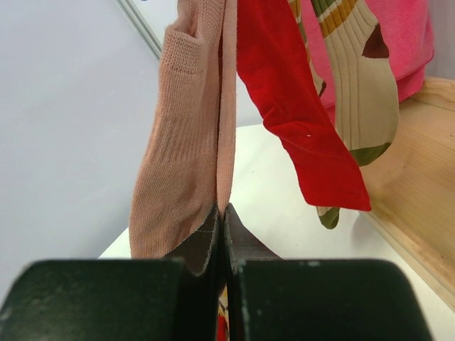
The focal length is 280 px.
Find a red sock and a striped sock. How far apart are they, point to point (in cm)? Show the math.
Red sock: at (272, 65), depth ≈ 19.6 cm
Striped sock: at (365, 85), depth ≈ 24.6 cm
Difference in the image plane ≈ 9.2 cm
Depth difference = 24.6 - 19.6 = 5.0 cm
Straight-line distance = sqrt(difference in the image plane^2 + depth difference^2) = sqrt(9.2^2 + 5.0^2) = 10.5 cm
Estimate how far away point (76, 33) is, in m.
0.758
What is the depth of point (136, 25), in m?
0.854
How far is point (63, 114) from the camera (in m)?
0.747
